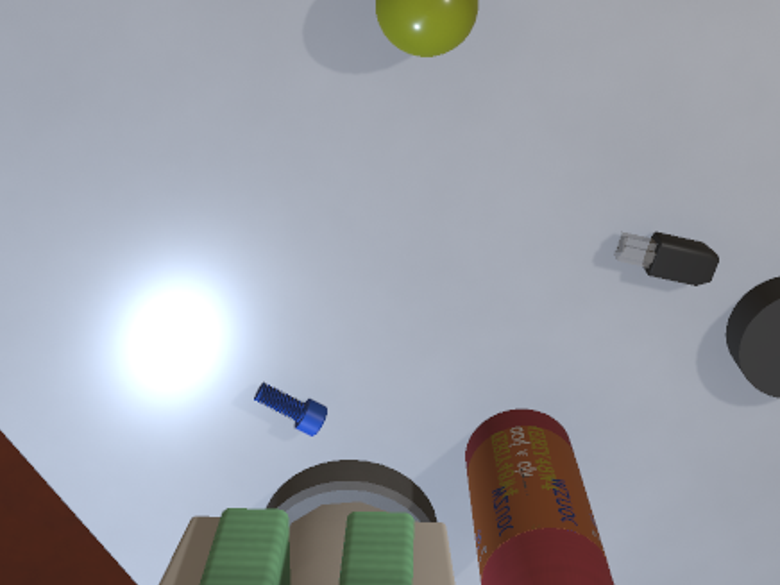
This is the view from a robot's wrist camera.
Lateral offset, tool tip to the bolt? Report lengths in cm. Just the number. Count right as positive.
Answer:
-5.0
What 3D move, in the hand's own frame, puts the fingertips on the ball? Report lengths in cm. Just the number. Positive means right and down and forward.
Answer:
[1.1, -1.9, 27.7]
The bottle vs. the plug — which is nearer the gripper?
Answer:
bottle
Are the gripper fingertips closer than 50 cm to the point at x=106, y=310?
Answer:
yes
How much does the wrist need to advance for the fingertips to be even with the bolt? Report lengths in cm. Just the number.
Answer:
30.5
